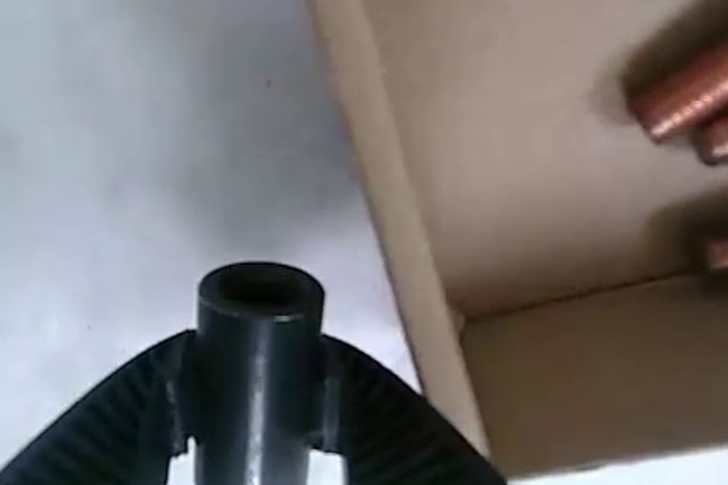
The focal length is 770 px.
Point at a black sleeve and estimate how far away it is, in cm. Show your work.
Pixel: (257, 410)
Endpoints: (168, 390), (340, 390)
Size in pixels = 340 - 168 = 172 px
Real size ≈ 2.6 cm
Depth = focal length * real size / size in pixels = 770 * 2.6 / 172 = 11.6 cm
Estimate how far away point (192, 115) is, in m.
0.13
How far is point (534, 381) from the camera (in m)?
0.13
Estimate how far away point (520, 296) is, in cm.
14.7
